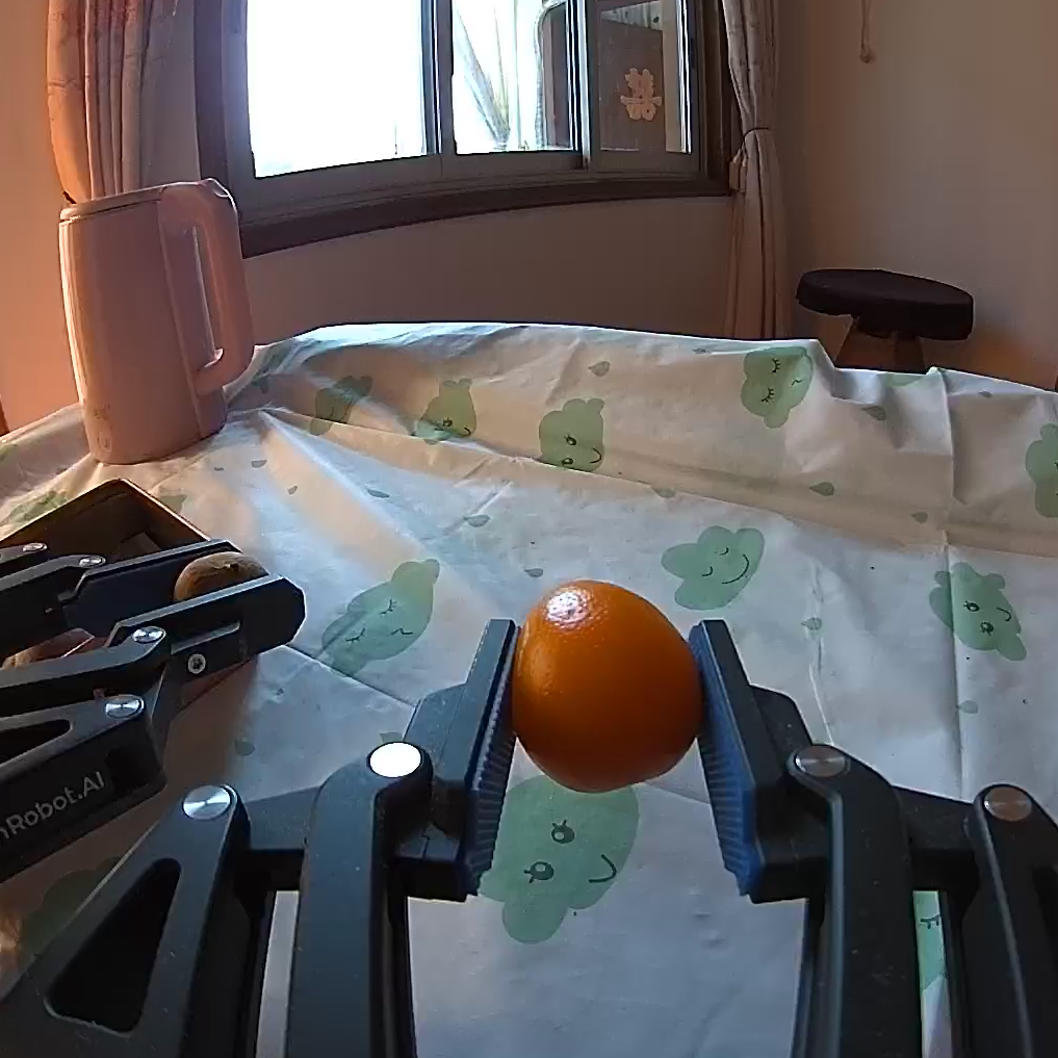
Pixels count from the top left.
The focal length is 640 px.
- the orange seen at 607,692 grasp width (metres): 0.031
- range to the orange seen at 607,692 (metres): 0.095
